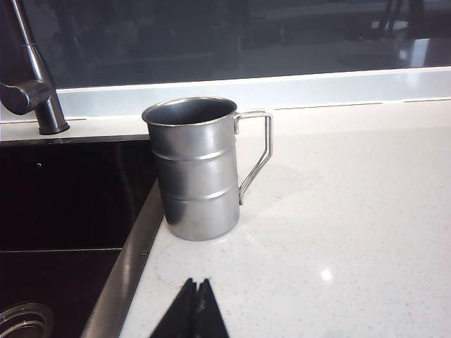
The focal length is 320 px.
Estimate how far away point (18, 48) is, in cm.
49.8
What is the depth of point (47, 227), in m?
0.518
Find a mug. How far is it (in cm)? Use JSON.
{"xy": [199, 170], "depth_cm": 24.2}
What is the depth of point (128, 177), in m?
0.484
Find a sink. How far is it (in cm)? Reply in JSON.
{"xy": [63, 204], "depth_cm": 50.4}
